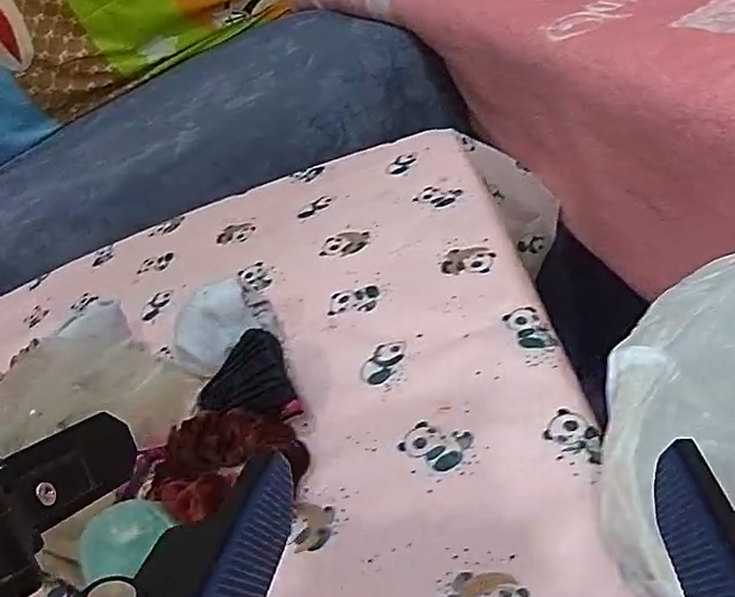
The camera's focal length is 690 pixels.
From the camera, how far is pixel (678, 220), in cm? 51.0 cm
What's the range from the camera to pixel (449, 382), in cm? 36.6 cm
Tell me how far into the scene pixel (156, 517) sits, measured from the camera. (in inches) 12.5 in
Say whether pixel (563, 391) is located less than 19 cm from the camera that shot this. no
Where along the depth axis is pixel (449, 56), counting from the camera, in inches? 30.7 in
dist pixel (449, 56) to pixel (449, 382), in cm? 52.9 cm
